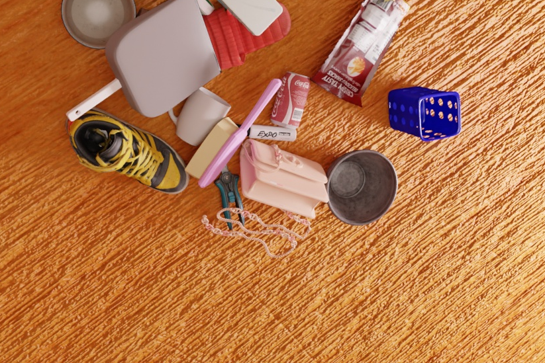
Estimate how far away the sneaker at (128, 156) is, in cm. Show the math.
Edges: (67, 125), (188, 181)
Actual size across the line of sight ≈ 21.9 cm
Size in the image = √((188 - 67)² + (181 - 125)²) = 133 px
Focal length ≈ 610 px
Distance from the camera = focal length · actual size / size in the image = 610 · 21.9 / 133 = 100.4 cm
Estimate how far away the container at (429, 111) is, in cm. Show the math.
Edges: (388, 114), (460, 114)
Actual size across the line of sight ≈ 13.4 cm
Size in the image = 460 - 388 = 72 px
Distance from the camera = focal length · actual size / size in the image = 610 · 13.4 / 72 = 113.5 cm
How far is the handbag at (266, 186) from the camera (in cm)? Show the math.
Edges: (316, 162), (267, 254)
Actual size across the line of sight ≈ 19.1 cm
Size in the image = √((316 - 267)² + (254 - 162)²) = 104 px
Distance from the camera = focal length · actual size / size in the image = 610 · 19.1 / 104 = 112.0 cm
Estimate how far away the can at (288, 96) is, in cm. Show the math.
Edges: (297, 73), (283, 127)
Actual size across the line of sight ≈ 10.0 cm
Size in the image = √((297 - 283)² + (127 - 73)²) = 56 px
Distance from the camera = focal length · actual size / size in the image = 610 · 10.0 / 56 = 108.9 cm
